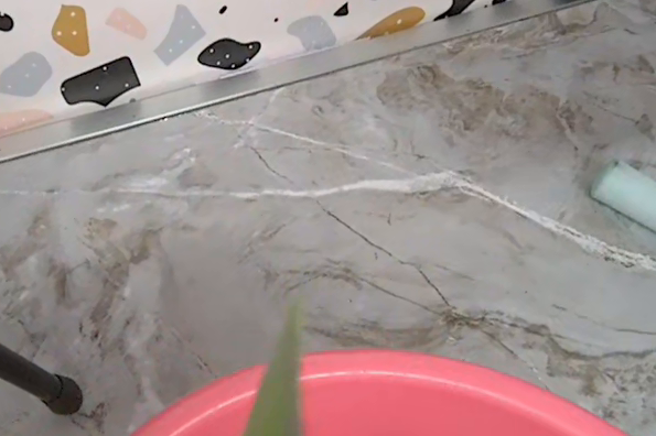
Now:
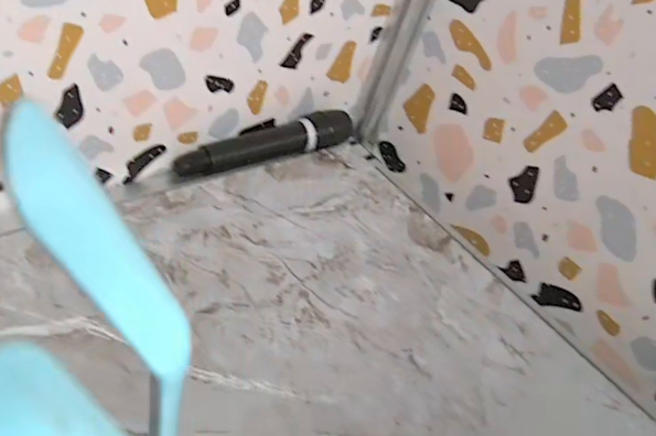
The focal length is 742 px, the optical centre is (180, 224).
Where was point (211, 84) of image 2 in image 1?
out of view
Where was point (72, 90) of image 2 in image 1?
out of view
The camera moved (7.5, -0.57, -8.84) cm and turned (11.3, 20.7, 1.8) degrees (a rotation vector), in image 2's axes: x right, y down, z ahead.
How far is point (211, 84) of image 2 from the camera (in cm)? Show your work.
In image 1: out of view, so can't triangulate
Estimated depth ≈ 73.8 cm
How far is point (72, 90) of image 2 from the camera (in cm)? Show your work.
In image 1: out of view, so can't triangulate
Estimated depth ≈ 64.8 cm
